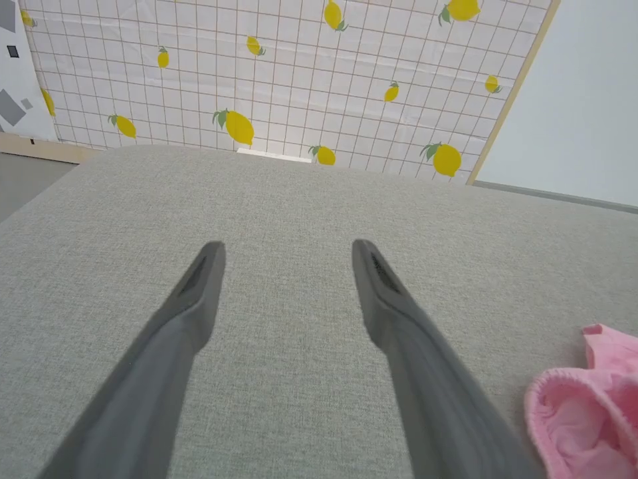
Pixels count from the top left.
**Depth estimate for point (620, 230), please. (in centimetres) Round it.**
About 41 cm

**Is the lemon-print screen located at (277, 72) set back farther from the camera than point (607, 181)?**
No

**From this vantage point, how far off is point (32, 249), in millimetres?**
About 230 mm

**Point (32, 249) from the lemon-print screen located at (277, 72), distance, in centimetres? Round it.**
About 68 cm

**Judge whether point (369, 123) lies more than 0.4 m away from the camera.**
Yes

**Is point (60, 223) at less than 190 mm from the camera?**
No

